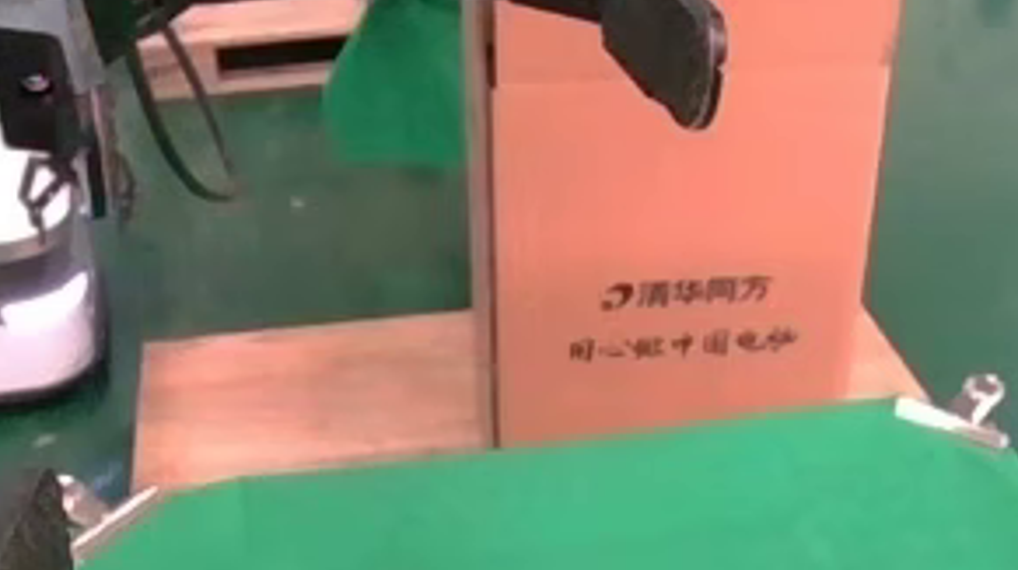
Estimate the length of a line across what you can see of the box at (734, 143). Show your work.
Physical size ≈ 43.0 cm
Opposite edges: (479, 148), (881, 141)
Size in pixels = √((881 - 479)² + (148 - 141)²) = 402 px
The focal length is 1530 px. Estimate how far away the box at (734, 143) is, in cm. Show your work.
Distance from the camera = focal length × physical size / size in pixels = 1530 × 43.0 / 402 = 163.7 cm
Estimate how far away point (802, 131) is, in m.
1.606
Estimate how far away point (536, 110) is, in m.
1.561
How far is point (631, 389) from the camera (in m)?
1.760
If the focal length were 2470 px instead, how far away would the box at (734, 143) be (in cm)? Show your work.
Distance from the camera = focal length × physical size / size in pixels = 2470 × 43.0 / 402 = 264.2 cm
